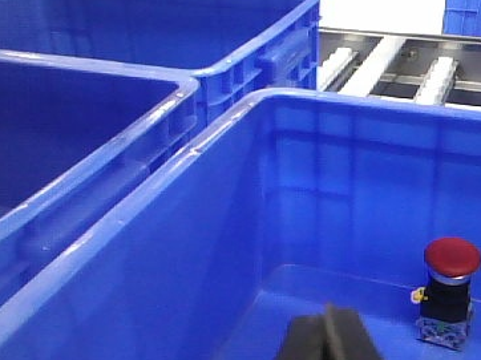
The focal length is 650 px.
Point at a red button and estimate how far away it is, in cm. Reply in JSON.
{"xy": [451, 257], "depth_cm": 42.8}
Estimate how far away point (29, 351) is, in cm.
26.5
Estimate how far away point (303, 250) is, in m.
0.526
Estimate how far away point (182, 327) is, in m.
0.394
